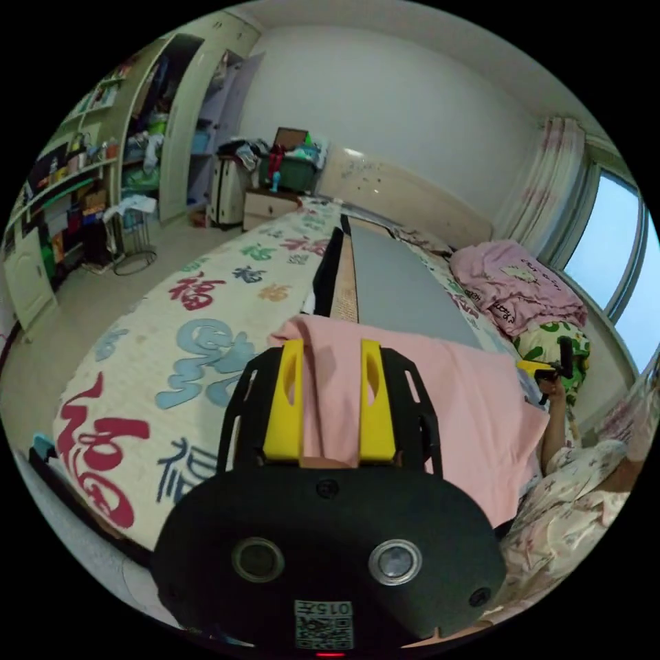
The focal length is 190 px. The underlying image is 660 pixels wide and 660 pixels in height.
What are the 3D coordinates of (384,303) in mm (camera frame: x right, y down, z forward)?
(165, -103, 585)

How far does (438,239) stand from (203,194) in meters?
3.088

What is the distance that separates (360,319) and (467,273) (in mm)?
1194

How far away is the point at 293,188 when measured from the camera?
1.668 meters

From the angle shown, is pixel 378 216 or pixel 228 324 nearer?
pixel 228 324

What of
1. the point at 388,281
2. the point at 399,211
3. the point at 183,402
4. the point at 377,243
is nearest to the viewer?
the point at 183,402

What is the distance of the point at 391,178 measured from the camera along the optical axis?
68.19 inches

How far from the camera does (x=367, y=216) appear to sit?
1.841 metres

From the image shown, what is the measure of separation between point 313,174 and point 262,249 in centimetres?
183.2

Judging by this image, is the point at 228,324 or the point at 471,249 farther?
the point at 471,249

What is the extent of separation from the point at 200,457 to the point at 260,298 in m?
0.352

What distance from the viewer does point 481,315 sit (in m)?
0.886

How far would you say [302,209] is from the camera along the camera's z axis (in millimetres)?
1356

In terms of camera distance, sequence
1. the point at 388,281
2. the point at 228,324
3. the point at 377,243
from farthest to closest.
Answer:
the point at 377,243 > the point at 388,281 > the point at 228,324

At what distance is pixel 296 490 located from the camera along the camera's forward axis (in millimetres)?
45

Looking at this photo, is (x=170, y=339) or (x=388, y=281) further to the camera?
(x=388, y=281)

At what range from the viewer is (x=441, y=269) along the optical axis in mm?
1243

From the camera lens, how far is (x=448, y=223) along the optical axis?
1914 millimetres

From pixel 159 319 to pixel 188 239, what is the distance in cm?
196.6

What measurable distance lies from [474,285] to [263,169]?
7.327 ft

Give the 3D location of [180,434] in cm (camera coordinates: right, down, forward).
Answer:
(-21.0, 13.6, 19.8)

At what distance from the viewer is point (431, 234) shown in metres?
1.682

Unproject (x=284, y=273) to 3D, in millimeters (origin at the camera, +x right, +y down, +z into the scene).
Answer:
(-140, -185, 541)
